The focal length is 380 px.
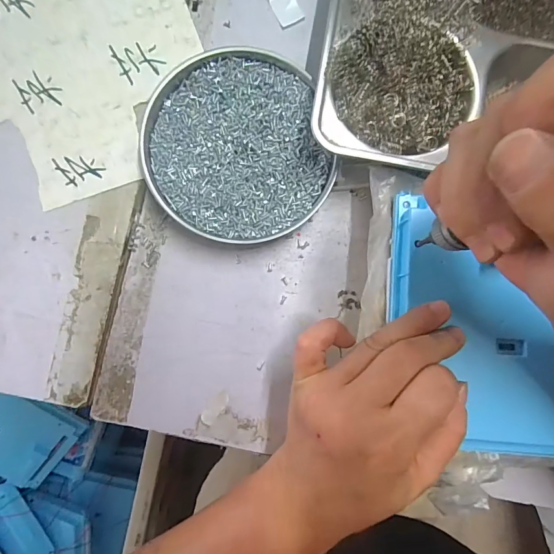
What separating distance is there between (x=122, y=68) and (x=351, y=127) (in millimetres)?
173

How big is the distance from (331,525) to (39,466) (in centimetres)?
53.2

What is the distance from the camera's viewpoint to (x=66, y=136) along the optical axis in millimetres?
274

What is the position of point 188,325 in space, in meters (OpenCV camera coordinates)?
(-0.066, 0.036, 0.280)

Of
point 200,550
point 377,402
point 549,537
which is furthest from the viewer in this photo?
point 549,537

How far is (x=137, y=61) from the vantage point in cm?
27.9

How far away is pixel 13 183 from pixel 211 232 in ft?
0.484

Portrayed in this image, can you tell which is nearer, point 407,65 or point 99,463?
point 407,65

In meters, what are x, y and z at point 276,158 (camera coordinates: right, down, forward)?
(0.000, -0.088, 0.281)

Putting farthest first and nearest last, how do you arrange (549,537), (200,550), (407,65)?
1. (549,537)
2. (407,65)
3. (200,550)

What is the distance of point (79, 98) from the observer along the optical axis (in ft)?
0.909

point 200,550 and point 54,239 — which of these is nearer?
point 200,550

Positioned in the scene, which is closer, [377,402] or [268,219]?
[377,402]

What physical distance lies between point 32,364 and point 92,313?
2.11 inches

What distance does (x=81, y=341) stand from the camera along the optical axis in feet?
0.879

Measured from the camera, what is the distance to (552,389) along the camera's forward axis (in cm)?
22.9

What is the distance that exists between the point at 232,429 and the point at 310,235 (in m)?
0.155

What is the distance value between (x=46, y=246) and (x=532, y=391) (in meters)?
0.337

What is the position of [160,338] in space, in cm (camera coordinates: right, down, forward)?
(-8.6, 4.5, 28.0)

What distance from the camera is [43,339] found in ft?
0.874

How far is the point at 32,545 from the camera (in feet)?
1.824

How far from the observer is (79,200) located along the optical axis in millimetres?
274

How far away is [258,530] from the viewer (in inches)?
8.70
